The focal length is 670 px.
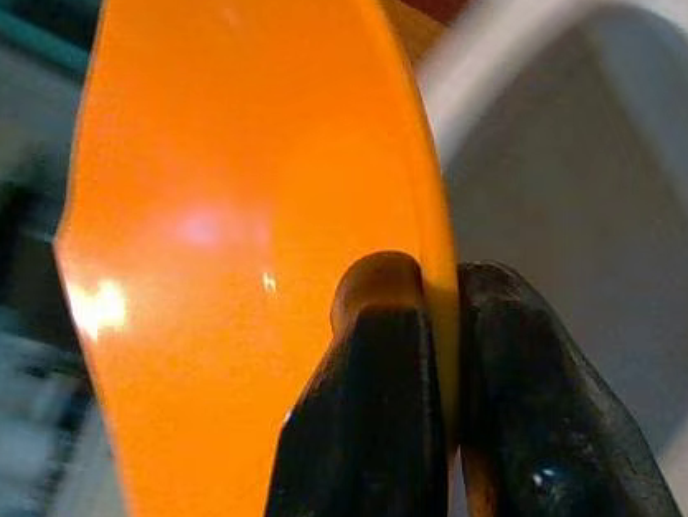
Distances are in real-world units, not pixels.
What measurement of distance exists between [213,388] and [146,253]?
5.4cm

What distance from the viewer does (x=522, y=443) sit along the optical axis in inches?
2.40

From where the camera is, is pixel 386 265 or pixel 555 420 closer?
pixel 555 420

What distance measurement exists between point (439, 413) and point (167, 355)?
0.173m

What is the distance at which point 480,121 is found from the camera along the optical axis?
33.7 centimetres

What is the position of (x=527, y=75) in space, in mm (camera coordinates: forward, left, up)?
(309, -87, 87)

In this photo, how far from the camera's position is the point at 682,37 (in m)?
0.204

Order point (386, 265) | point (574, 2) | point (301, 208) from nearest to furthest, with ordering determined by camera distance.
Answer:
point (386, 265) → point (301, 208) → point (574, 2)

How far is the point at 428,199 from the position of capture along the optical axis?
84 mm

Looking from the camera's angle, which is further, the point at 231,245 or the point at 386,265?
the point at 231,245

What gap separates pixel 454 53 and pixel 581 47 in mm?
122

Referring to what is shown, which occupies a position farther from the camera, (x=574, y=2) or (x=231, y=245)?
(x=574, y=2)

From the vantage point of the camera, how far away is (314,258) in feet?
0.587

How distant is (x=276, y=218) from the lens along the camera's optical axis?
0.638 ft

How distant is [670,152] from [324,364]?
154mm

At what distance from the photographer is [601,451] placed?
2.37 inches

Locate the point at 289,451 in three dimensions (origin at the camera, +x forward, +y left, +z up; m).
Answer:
(0.066, 0.005, -0.019)

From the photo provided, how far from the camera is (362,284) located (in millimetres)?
84

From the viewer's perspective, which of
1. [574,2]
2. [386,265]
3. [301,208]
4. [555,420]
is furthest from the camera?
[574,2]

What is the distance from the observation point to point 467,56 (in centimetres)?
37.5

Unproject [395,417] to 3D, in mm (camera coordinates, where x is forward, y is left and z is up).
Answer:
(64, -5, -15)

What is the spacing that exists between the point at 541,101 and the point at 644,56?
0.062 meters

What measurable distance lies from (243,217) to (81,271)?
0.247 ft
